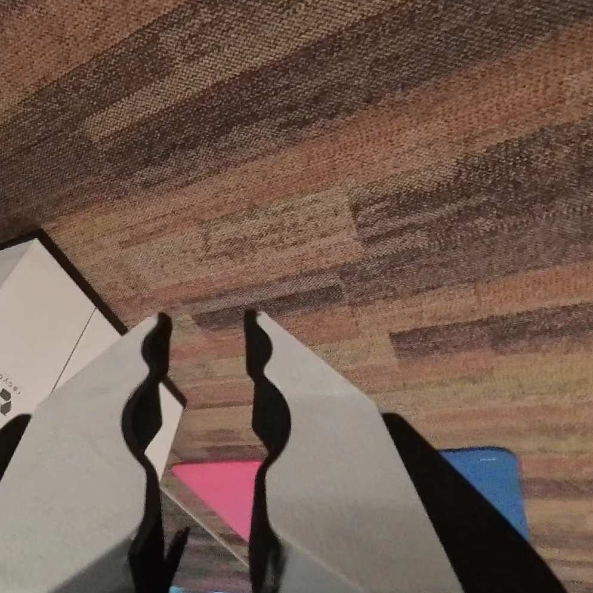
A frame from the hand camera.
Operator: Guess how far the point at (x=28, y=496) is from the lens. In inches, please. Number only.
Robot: 2.6
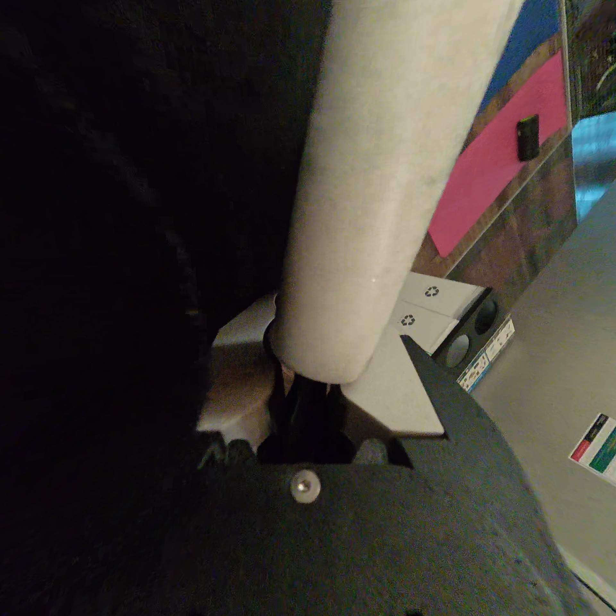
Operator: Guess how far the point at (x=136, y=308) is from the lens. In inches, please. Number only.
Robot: 4.4
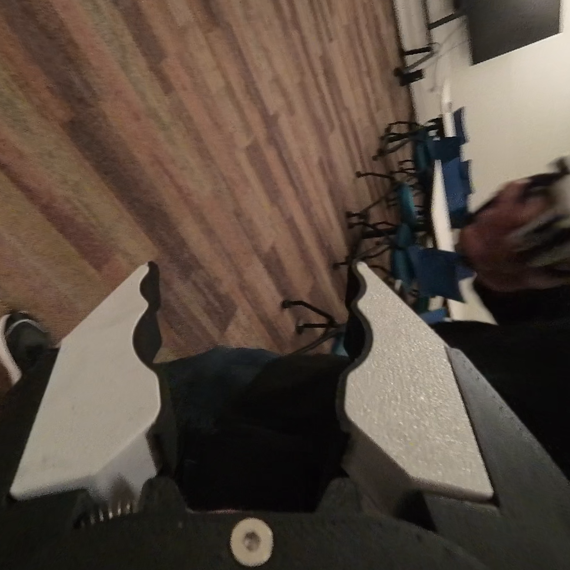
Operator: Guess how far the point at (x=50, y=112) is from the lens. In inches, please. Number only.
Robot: 39.5
